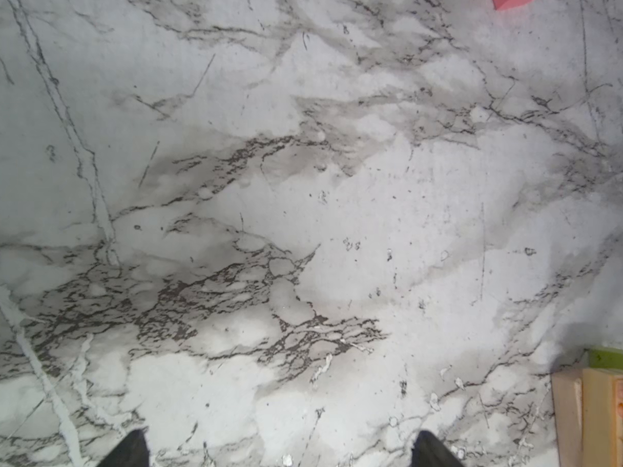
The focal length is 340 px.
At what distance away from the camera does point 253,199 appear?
165mm

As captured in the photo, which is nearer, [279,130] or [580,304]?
[279,130]

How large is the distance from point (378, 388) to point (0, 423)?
166 millimetres

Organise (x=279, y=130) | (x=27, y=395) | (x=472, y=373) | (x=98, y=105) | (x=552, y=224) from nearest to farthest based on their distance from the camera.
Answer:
(x=27, y=395), (x=98, y=105), (x=279, y=130), (x=472, y=373), (x=552, y=224)

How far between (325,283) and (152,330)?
84 millimetres

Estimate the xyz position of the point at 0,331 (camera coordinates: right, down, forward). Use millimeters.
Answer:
(-122, 36, 121)

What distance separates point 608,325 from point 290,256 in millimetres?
226

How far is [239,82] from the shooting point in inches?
6.63

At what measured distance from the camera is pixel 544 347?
0.22 meters

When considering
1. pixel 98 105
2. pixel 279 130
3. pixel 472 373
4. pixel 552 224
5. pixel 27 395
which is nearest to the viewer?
pixel 27 395

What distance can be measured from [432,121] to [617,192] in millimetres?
155

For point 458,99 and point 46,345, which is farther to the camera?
point 458,99

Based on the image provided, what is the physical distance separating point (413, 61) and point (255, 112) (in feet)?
0.33

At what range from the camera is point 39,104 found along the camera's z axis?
0.442 feet

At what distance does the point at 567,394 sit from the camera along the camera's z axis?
0.705 feet

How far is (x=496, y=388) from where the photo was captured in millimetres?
207

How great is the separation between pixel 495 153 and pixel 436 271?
8.1 centimetres

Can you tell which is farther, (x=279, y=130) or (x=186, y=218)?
(x=279, y=130)

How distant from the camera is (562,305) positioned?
0.764 feet

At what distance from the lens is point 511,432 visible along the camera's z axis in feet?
0.68

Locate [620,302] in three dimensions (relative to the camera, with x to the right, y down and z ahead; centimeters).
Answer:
(20.8, 4.5, 25.3)

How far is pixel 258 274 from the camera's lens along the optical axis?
0.16 m

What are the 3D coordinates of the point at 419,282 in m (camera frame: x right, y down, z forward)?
(0.058, 0.026, 0.195)
